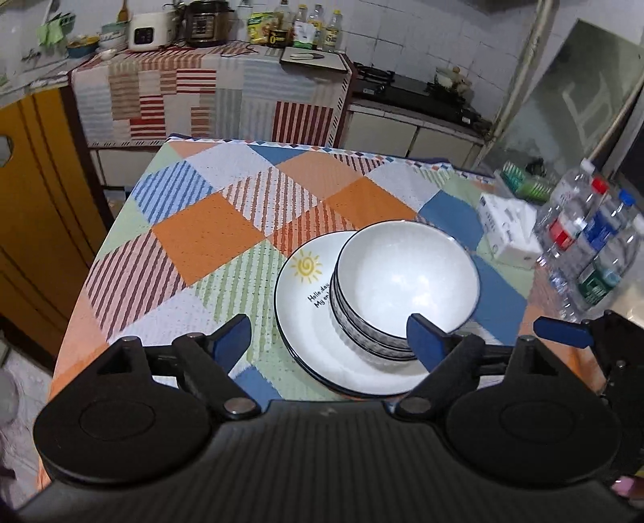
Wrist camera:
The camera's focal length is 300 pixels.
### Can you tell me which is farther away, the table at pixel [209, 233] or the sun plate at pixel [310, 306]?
The table.

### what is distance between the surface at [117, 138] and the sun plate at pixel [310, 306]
142.4 cm.

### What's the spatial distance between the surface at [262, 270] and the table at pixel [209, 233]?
9.5 cm.

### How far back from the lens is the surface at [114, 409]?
4.9 cm.

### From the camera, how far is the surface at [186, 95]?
106.4 cm.

